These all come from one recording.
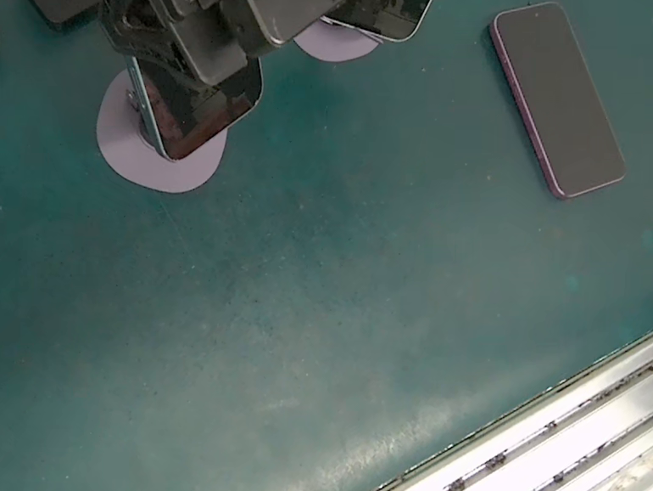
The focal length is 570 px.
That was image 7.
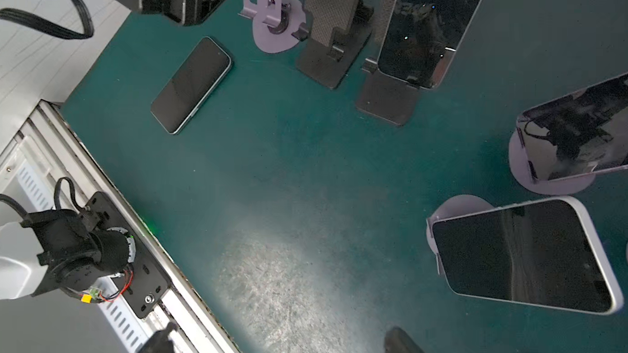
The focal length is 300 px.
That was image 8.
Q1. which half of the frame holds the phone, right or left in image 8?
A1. left

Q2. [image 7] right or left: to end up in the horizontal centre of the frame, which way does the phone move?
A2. left

